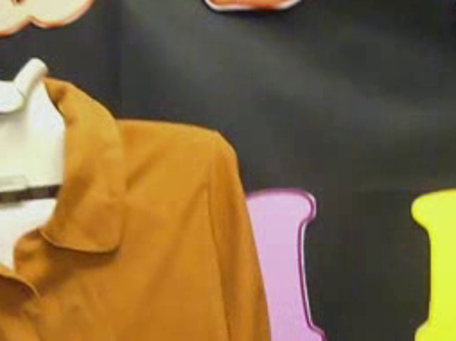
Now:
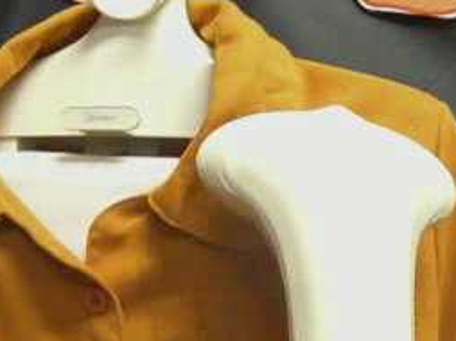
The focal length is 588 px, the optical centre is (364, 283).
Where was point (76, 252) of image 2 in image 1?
[8, 265]
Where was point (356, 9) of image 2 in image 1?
[206, 11]
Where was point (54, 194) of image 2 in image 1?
out of view
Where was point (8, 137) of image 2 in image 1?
out of view
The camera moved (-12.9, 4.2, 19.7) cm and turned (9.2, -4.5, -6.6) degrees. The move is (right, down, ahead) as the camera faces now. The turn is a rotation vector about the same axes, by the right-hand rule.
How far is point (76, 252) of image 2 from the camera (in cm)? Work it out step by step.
Match in image 1: (8, 265)
Lens distortion: too large to triangulate
Depth by eye ≈ 27.9 cm
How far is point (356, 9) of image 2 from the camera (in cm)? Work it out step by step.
Match in image 1: (206, 11)
Lens distortion: too large to triangulate
Depth by eye ≈ 73.2 cm
